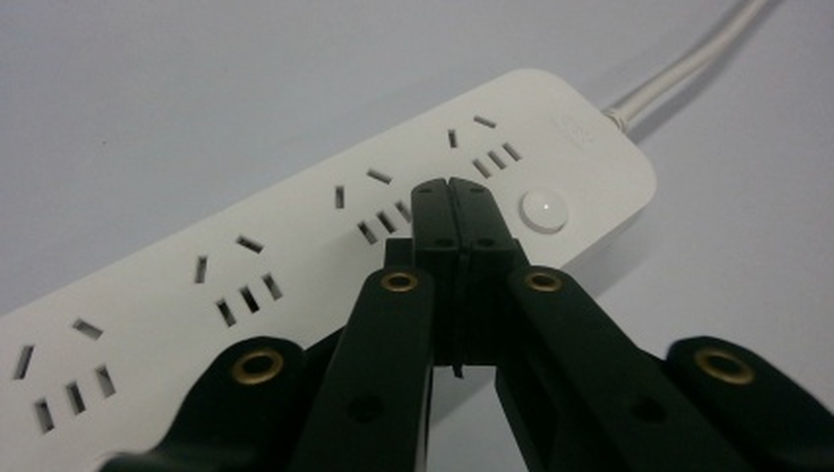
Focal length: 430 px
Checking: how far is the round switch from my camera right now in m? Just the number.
0.13

